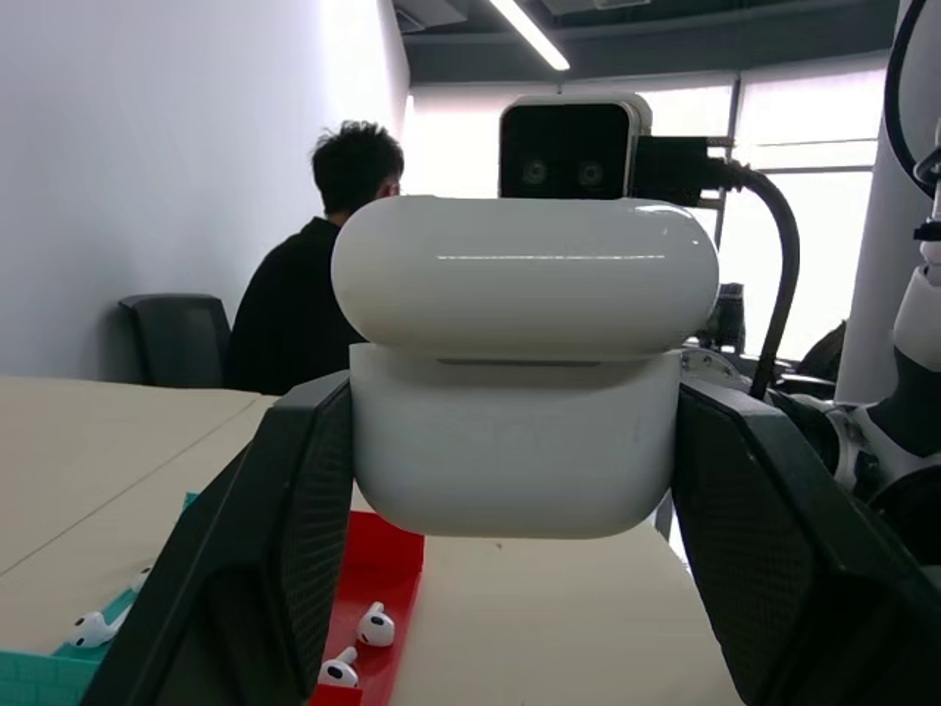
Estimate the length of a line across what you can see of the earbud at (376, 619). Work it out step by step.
Actual span ≈ 2.4 cm
Edges: (376, 602), (376, 646)
Span in the image = 646 − 602 = 44 px
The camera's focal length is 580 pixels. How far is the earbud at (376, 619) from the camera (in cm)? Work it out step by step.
Distance = focal length × actual span / span in the image = 580 × 2.4 / 44 = 31.6 cm
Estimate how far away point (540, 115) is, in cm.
18.7
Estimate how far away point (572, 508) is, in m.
0.085
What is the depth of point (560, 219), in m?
0.076
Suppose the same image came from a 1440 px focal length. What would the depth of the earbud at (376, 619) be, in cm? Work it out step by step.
Distance = focal length × actual span / span in the image = 1440 × 2.4 / 44 = 78.5 cm
